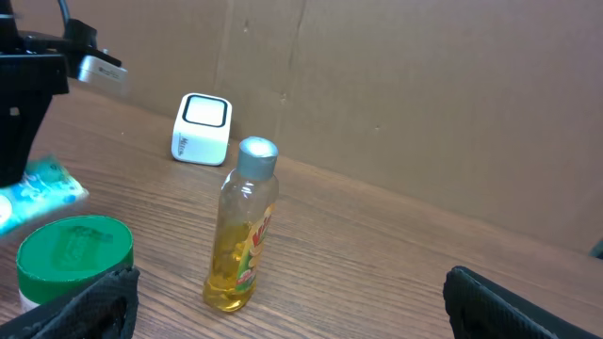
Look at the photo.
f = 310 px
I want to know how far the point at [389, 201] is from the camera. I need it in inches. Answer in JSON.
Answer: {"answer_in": 22.9}
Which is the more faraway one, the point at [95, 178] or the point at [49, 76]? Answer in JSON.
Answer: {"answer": "point at [95, 178]"}
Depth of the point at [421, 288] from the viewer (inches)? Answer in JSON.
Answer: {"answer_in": 15.2}
